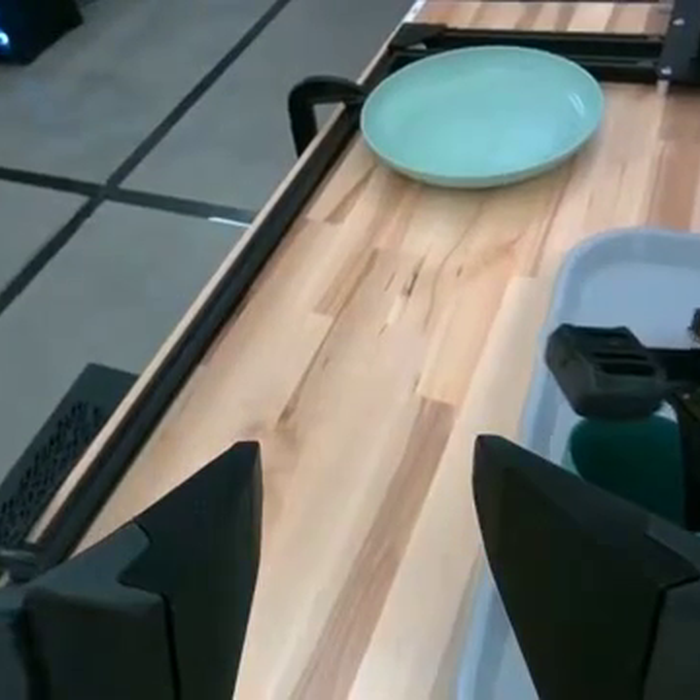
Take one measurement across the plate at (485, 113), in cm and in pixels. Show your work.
True size ≈ 24.7 cm
Opposite edges: (364, 134), (601, 100)
Apparent size = √((601 - 364)² + (134 - 100)²) = 239 px
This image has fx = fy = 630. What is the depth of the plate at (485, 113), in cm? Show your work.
Depth = focal length × true size / apparent size = 630 × 24.7 / 239 = 65.1 cm
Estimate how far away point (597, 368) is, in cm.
25.8
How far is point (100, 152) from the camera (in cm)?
263.0
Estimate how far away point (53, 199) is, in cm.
245.9
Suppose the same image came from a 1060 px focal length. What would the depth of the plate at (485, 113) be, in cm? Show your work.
Depth = focal length × true size / apparent size = 1060 × 24.7 / 239 = 109.5 cm
